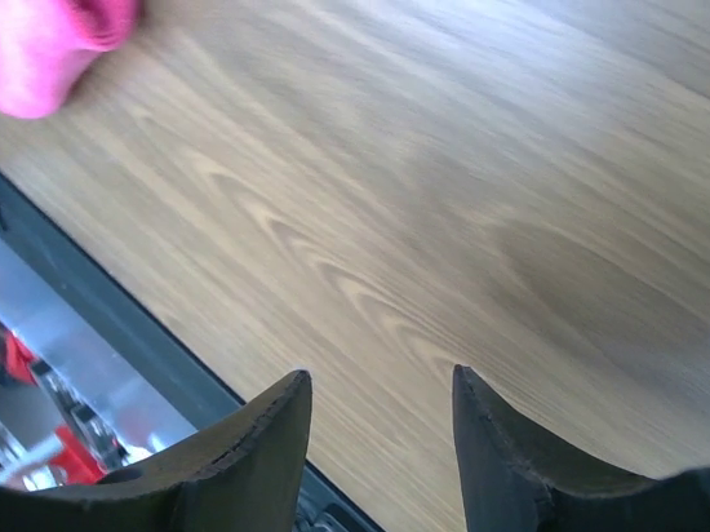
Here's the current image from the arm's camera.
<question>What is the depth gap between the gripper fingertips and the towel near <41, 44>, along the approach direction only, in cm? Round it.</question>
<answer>12 cm</answer>
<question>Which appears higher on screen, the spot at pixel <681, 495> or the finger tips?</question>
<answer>the finger tips</answer>
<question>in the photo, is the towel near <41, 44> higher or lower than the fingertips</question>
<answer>higher</answer>
